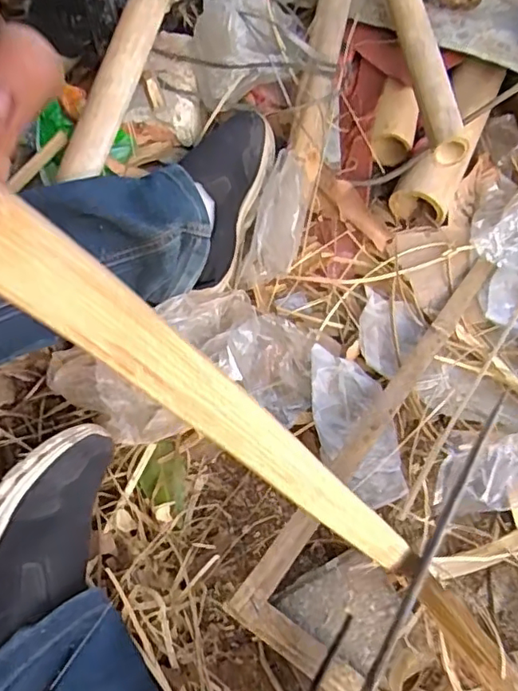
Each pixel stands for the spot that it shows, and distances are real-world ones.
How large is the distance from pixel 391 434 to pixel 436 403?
0.223 ft

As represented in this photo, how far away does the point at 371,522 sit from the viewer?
36.0 centimetres

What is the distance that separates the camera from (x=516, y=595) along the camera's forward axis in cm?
52.1

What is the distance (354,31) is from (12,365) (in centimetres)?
62.0

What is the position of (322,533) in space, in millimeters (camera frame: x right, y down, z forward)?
(59, 176, 551)

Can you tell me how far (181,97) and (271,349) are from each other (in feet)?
1.173

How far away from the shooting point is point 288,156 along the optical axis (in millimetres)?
692

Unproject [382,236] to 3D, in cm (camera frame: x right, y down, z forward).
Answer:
(15.7, -13.8, 75.1)

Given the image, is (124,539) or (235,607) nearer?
(235,607)

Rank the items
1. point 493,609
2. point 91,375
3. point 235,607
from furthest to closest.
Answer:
point 91,375 → point 493,609 → point 235,607

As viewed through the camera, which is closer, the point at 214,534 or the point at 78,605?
the point at 78,605

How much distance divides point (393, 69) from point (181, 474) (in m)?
0.632

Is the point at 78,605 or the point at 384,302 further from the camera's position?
the point at 384,302

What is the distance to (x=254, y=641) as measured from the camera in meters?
0.498

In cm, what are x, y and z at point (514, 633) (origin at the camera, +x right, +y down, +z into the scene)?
(21.8, 24.6, 49.9)

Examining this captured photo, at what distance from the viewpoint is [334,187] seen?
74.8 centimetres

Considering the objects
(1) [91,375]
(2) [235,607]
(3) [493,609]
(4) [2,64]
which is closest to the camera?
(4) [2,64]

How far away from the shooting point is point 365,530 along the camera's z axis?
357 mm

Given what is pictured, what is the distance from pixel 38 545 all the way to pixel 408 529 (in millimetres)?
328

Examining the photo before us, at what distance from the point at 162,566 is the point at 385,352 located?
1.048 feet

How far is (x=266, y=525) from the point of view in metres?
0.553

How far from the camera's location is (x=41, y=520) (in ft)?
1.589

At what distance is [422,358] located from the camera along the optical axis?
0.608 metres
